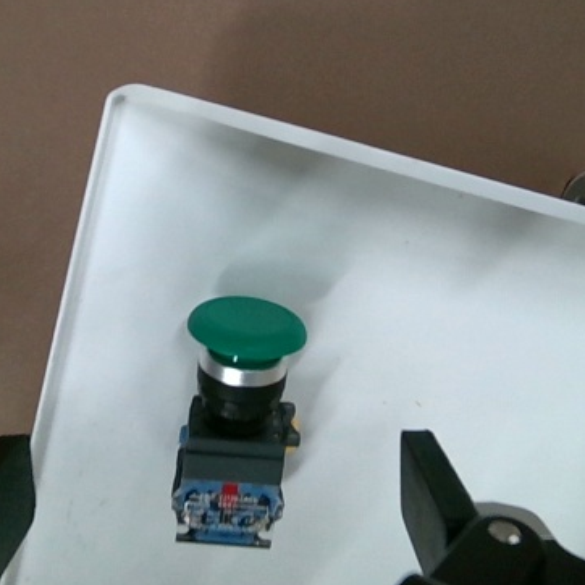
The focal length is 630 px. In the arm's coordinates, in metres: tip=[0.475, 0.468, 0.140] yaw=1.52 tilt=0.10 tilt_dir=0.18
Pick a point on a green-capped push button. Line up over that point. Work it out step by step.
Green-capped push button: pixel (241, 416)
Where the gripper would land: (220, 369)
Gap right in the image ≈ 0.006 m
Gap up in the image ≈ -0.020 m
Image right, in the arm's axes = (cos(yaw), sin(yaw)) = (cos(1.52), sin(1.52)) = (0.051, 0.999)
Image up, in the arm's axes = (-sin(yaw), cos(yaw)) = (-0.999, 0.051)
Move = gap right × image right + gap up × image up = 0.006 × (0.051, 0.999) + (-0.020) × (-0.999, 0.051) = (0.020, 0.005) m
New position = tip + move = (0.475, 0.468) + (0.020, 0.005) = (0.495, 0.473) m
Distance to move = √(0.020² + 0.005²) = 0.021 m
Already lined up (within 0.02 m)? 0.021 ≥ 0.02, so no
